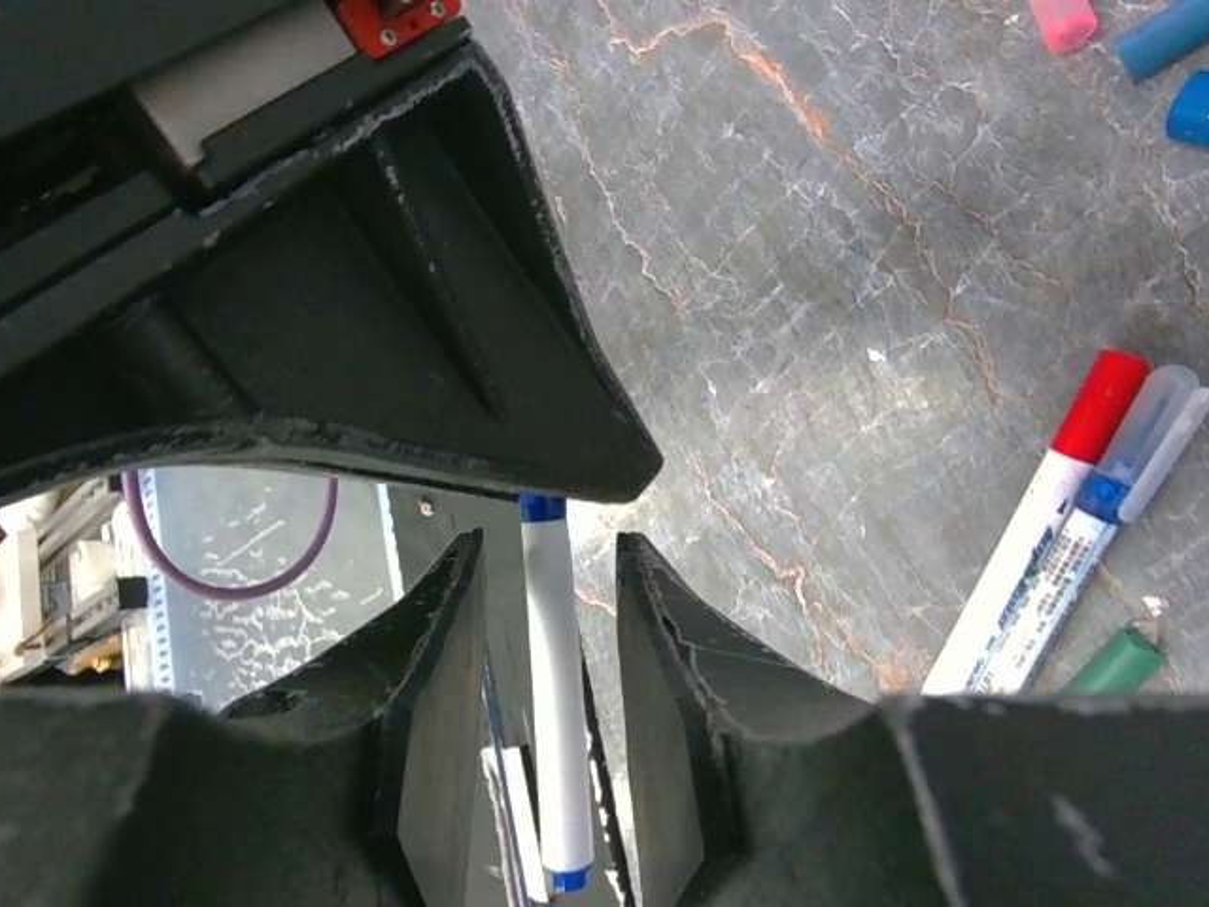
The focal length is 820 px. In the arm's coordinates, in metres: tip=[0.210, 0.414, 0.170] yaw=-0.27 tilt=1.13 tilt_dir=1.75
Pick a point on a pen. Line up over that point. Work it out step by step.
Pen: at (1168, 410)
Spot straight below the gripper: (555, 547)
Error right in the picture ≈ 0.076 m
Error up in the picture ≈ 0.032 m
Picture right, in the arm's axes = (cos(yaw), sin(yaw)) = (cos(-0.27), sin(-0.27)) = (0.964, -0.267)
Picture up, in the arm's axes = (-sin(yaw), cos(yaw)) = (0.267, 0.964)
Move = error right · picture right + error up · picture up = 0.076 · (0.964, -0.267) + 0.032 · (0.267, 0.964) = (0.082, 0.011) m
New position = tip + move = (0.210, 0.414) + (0.082, 0.011) = (0.292, 0.425) m
Distance to move = √(0.082² + 0.011²) = 0.083 m
Lined up before moving (within 0.02 m)? 0.083 ≥ 0.02, so no
